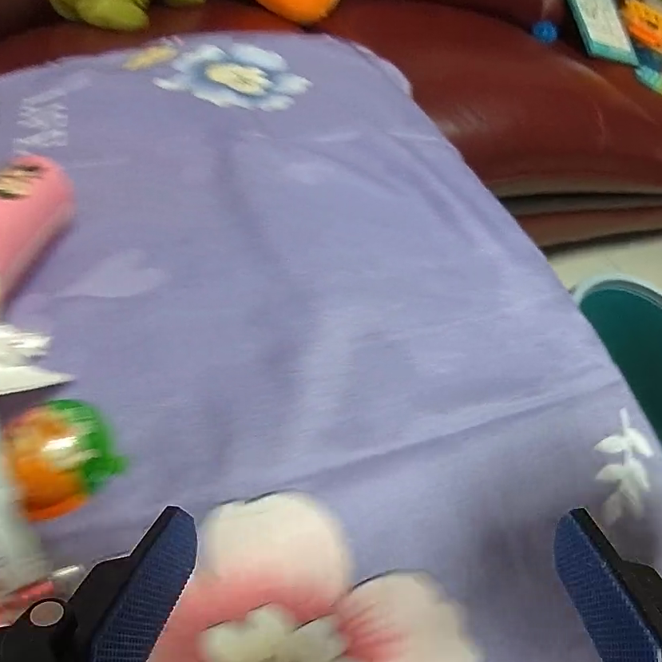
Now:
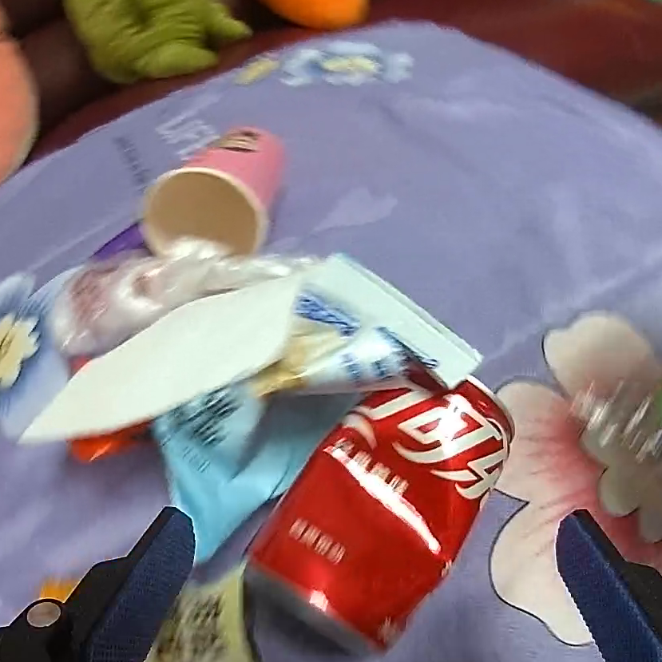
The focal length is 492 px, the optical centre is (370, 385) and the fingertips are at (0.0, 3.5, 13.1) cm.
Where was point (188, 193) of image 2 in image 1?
out of view
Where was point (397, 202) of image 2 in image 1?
[163, 278]
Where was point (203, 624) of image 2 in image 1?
out of view
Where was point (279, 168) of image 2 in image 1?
[57, 210]
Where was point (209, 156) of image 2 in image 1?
out of view
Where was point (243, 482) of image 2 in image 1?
out of view
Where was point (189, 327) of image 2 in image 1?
out of view
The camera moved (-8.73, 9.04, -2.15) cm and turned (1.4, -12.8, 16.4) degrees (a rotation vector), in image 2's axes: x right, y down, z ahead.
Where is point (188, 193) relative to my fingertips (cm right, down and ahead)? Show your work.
Match in image 1: out of view, so can't triangulate
Depth by eye ≈ 22.7 cm
Right of the camera ≈ -9.4 cm
Down from the camera ≈ -9.9 cm
Offset = (right, down, depth) − fingertips = (-9.4, -9.9, 22.7) − (0.0, 3.5, 13.1) = (-9.4, -13.4, 9.6) cm
If I closed now, would that point be between the fingertips? no
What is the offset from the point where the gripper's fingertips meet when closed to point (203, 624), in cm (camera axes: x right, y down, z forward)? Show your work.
Match in image 1: out of view, so can't triangulate
Depth by eye ≈ 11.4 cm
Right of the camera ≈ -4.5 cm
Down from the camera ≈ 6.3 cm
Offset = (right, down, depth) − fingertips = (-4.5, 6.3, 11.4) − (0.0, 3.5, 13.1) = (-4.5, 2.8, -1.7) cm
If I closed now, would that point be between the fingertips? no
